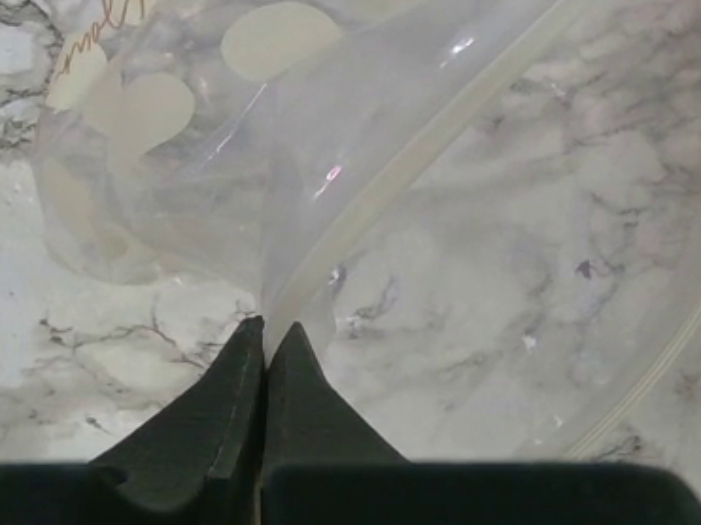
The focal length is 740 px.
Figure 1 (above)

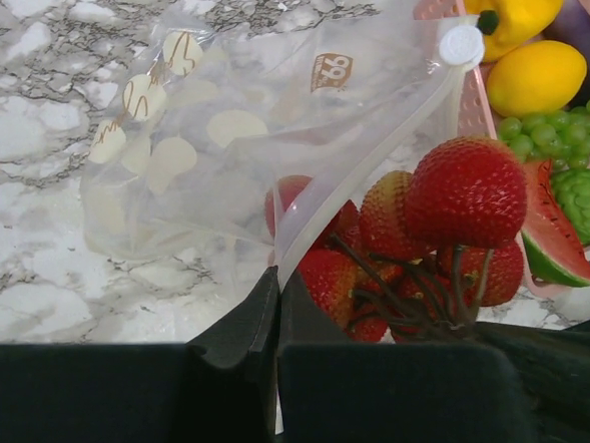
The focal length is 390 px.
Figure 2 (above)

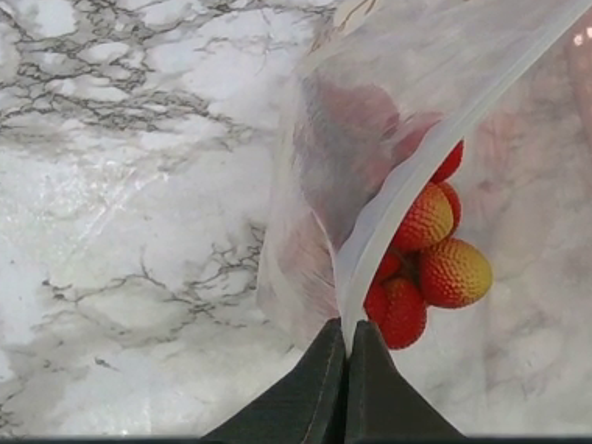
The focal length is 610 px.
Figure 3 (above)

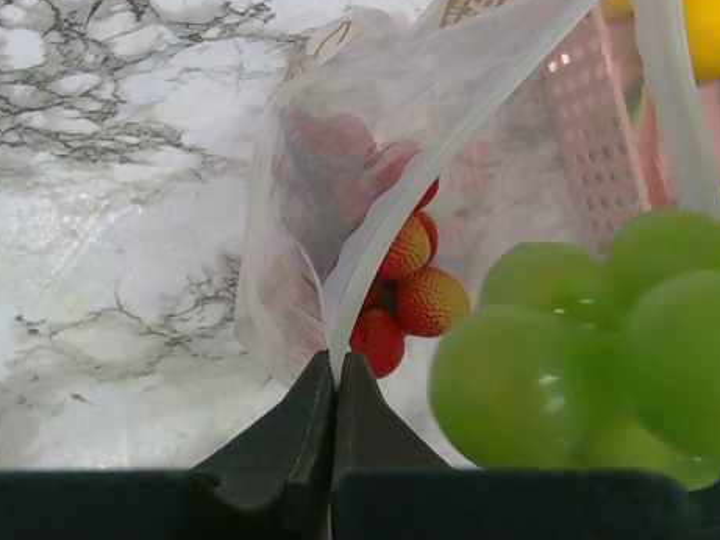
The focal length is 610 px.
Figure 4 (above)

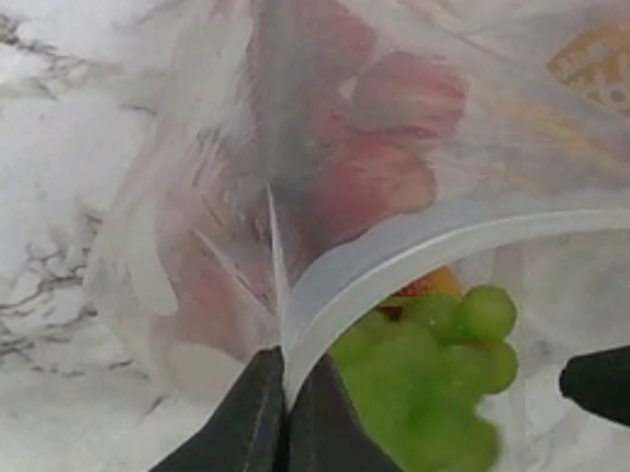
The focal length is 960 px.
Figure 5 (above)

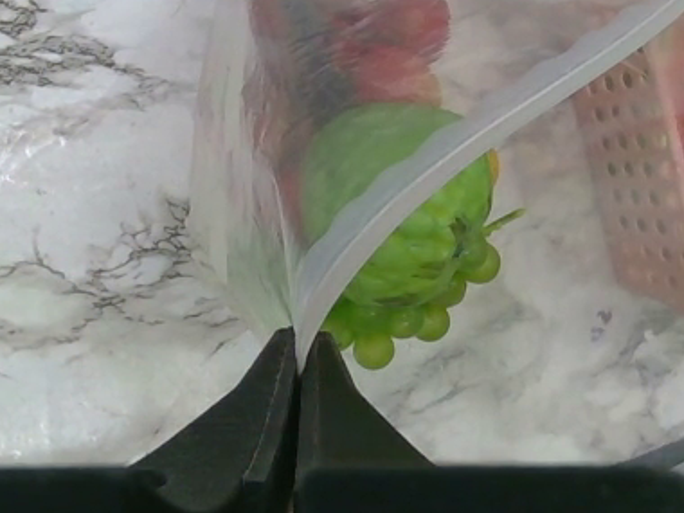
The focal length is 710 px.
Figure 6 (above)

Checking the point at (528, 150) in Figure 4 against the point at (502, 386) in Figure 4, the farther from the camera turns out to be the point at (528, 150) in Figure 4.
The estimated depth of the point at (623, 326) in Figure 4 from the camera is 97 mm.
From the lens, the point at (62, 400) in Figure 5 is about 365 mm away.
